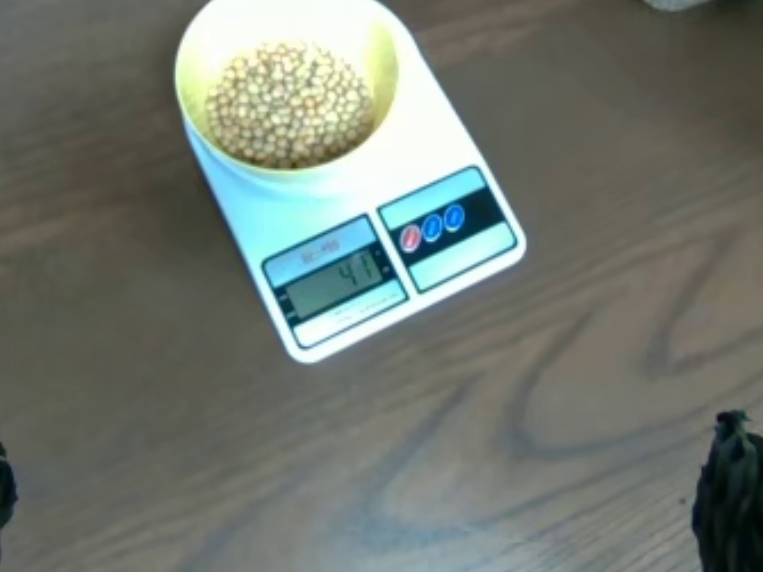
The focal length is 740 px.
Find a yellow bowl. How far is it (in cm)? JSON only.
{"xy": [276, 7], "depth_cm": 41.5}
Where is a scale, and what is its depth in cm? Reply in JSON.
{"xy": [379, 231], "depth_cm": 42.4}
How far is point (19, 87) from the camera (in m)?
0.467
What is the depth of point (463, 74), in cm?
48.7
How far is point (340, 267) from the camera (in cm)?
41.7
